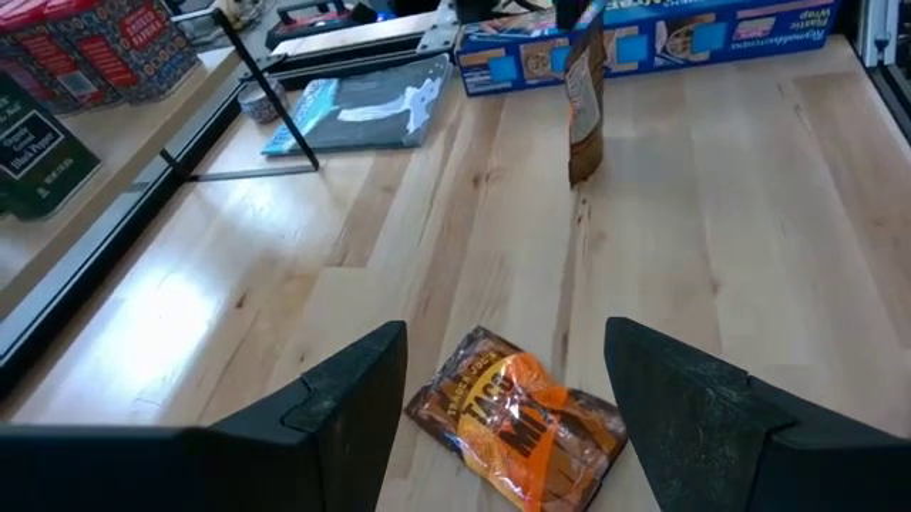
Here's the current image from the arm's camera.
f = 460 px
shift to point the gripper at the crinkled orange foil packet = 2 cm right, 13 cm down
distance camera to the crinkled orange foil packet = 26 cm
